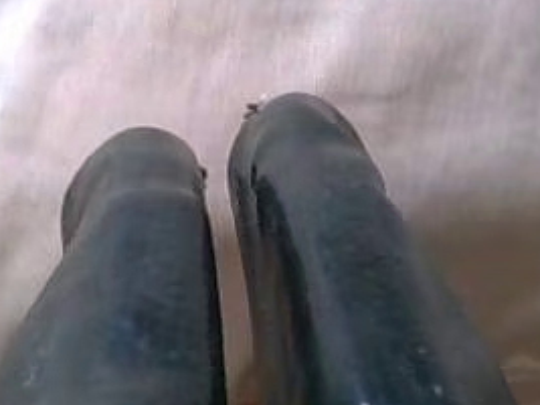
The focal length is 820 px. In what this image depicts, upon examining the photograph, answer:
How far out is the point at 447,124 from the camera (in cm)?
15.1

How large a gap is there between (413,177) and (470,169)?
11 mm

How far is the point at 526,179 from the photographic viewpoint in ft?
0.507

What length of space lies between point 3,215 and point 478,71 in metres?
0.096

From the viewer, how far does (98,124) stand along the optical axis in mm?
150

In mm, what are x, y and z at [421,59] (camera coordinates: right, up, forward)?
(27, 26, 148)

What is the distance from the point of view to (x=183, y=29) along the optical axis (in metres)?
0.147

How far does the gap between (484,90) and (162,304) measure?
0.106 m

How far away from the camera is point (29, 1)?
0.518 ft

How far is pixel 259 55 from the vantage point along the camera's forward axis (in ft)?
0.480

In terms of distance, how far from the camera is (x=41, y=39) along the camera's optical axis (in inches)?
6.09

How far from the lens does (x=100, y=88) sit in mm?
150

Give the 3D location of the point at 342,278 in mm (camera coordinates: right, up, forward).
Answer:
(6, -6, 63)

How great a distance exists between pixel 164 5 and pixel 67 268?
0.091 metres

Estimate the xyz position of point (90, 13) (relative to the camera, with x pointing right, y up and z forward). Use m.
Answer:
(-0.034, 0.036, 0.151)

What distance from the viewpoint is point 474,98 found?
0.495 feet
